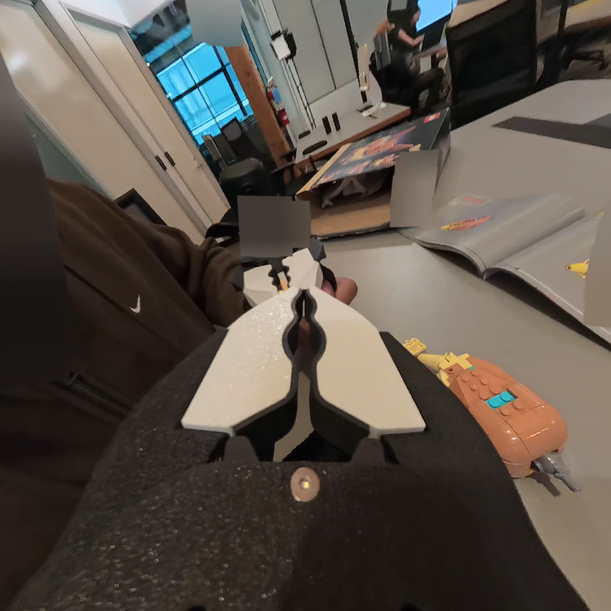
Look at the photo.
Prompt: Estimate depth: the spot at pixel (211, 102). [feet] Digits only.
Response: 14.5

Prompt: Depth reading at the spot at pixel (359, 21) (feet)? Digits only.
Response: 15.8

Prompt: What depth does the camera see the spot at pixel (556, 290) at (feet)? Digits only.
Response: 0.7

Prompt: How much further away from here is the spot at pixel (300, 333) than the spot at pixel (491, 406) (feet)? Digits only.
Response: 0.4

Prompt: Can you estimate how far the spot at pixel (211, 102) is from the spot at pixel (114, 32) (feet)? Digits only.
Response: 5.5

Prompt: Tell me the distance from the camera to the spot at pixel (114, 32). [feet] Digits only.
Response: 9.5

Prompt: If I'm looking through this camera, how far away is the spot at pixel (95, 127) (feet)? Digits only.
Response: 7.3

